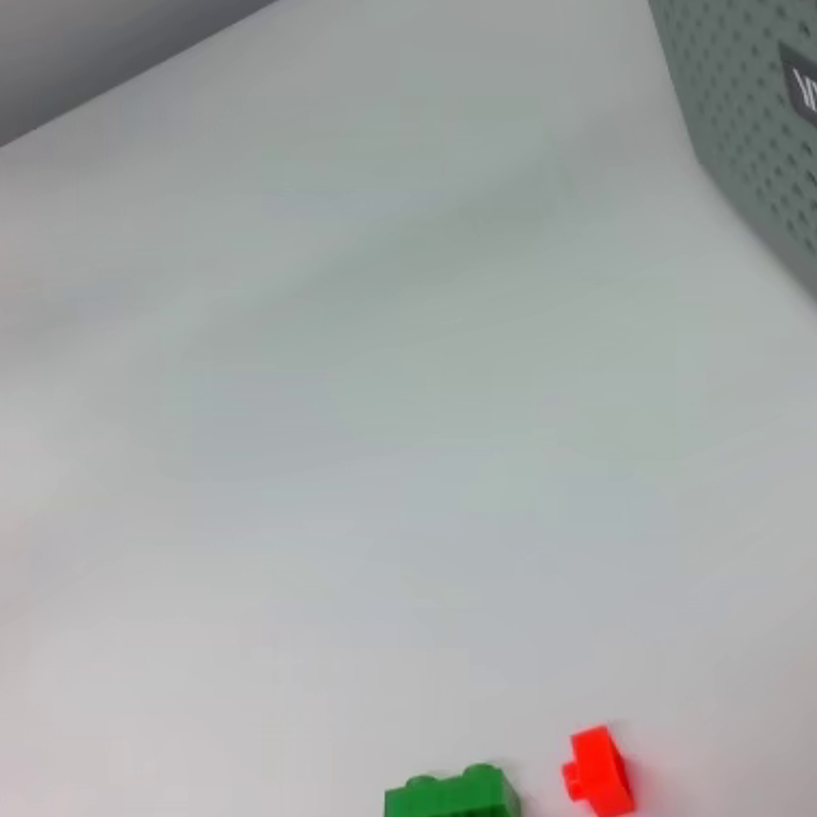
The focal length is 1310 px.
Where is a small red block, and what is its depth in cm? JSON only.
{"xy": [595, 779], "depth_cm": 31.0}
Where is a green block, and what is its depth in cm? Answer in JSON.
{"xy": [474, 807], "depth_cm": 31.3}
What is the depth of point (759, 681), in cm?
32.5
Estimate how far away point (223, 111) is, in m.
0.638
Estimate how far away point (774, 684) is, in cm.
32.3
